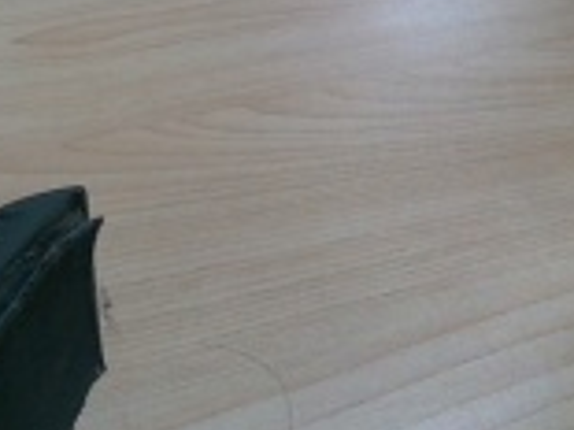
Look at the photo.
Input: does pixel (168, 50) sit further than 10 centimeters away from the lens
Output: Yes
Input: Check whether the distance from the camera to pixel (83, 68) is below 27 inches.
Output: Yes
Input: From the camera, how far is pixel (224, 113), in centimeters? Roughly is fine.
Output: 28
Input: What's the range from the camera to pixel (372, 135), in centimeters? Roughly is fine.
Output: 28
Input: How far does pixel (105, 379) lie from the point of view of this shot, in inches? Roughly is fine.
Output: 9
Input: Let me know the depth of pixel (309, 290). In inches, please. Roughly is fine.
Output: 9
